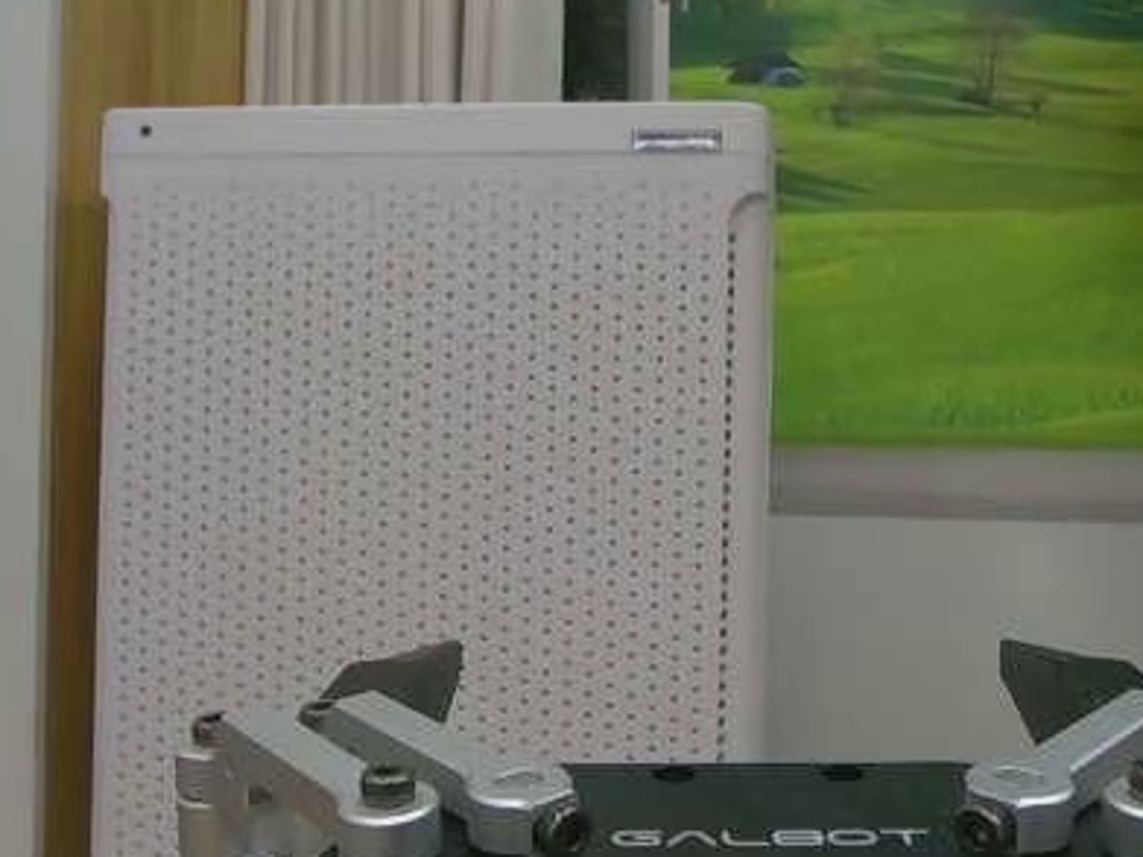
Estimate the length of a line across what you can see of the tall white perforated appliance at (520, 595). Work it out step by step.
True span ≈ 55.0 cm
Edges: (100, 588), (761, 600)
Apparent span = √((761 − 100)² + (600 − 588)²) = 661 px
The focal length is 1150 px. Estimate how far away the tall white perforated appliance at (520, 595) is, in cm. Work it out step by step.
Depth = focal length × true span ÷ apparent span = 1150 × 55.0 ÷ 661 = 95.7 cm
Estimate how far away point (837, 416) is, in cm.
141.1
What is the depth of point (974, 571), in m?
1.388
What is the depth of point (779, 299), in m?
1.374
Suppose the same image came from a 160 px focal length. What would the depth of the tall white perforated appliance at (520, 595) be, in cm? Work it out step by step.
Depth = focal length × true span ÷ apparent span = 160 × 55.0 ÷ 661 = 13.3 cm
